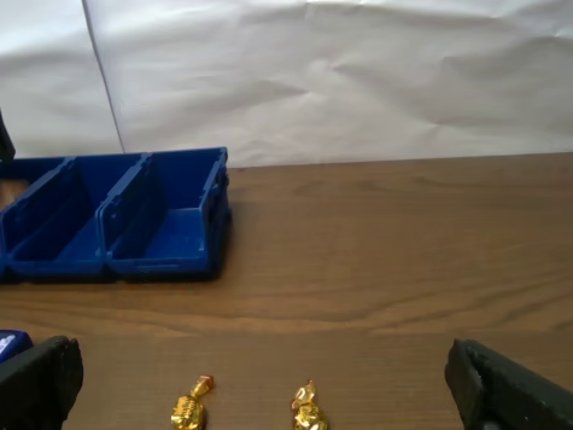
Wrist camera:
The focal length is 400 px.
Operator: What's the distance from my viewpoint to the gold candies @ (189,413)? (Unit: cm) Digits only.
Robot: 25.3
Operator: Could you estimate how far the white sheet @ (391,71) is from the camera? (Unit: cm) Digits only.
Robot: 53.3
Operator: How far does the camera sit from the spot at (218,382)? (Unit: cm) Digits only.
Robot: 28.4
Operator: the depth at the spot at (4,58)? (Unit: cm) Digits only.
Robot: 52.9
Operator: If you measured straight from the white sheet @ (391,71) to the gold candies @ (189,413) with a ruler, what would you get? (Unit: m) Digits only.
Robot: 0.471
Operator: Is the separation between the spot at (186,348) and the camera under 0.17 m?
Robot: No
